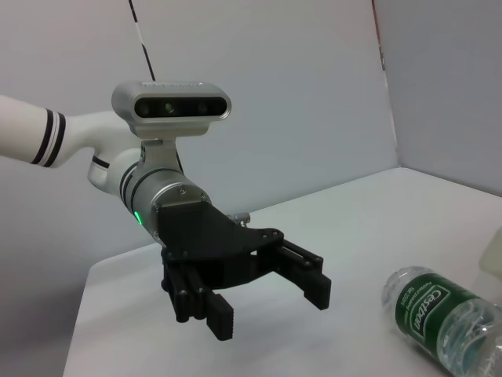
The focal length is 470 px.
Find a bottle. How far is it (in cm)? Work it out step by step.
Location: (444, 314)
Opposite edges: (427, 352), (462, 287)
Size in the image = √((462 − 427)² + (352 − 287)²) = 74 px
True size ≈ 5.8 cm
Depth = focal length × true size ÷ size in the image = 470 × 5.8 ÷ 74 = 36.8 cm
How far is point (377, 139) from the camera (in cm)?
90.0
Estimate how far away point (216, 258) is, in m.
0.323
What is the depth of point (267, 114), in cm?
83.9
